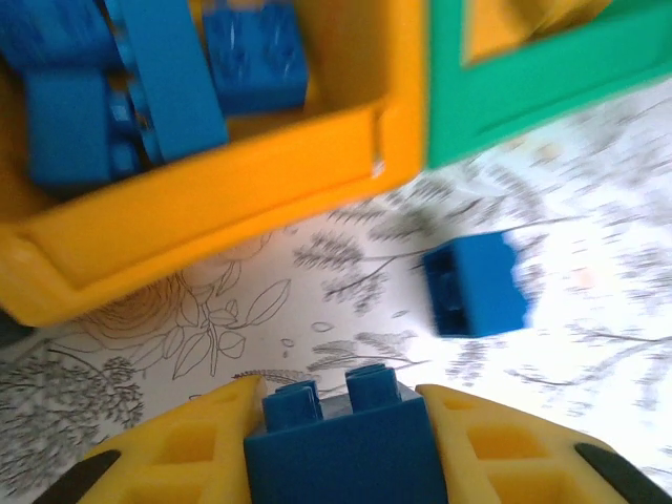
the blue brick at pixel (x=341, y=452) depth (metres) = 0.070
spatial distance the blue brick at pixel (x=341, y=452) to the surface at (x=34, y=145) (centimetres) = 11.1
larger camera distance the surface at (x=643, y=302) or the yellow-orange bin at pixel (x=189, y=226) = surface at (x=643, y=302)
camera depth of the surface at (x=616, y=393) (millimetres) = 158
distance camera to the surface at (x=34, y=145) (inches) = 4.3
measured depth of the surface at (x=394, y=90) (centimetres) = 11.0
